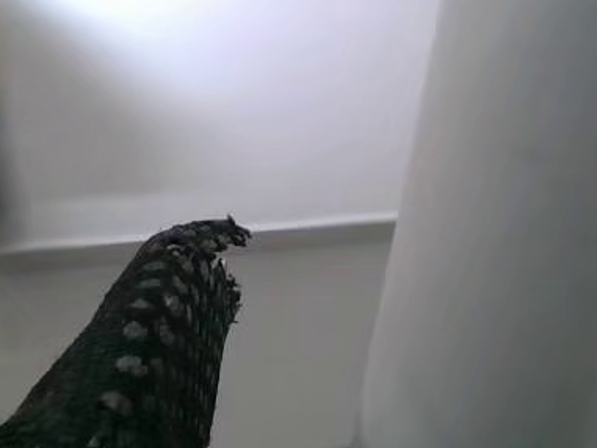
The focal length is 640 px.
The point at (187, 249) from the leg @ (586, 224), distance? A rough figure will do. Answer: 2 inches
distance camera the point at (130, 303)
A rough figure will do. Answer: 3 inches
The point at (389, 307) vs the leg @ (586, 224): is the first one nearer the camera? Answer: No
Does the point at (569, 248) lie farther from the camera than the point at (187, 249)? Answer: No
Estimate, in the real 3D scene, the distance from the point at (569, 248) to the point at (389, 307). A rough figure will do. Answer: 1 inch
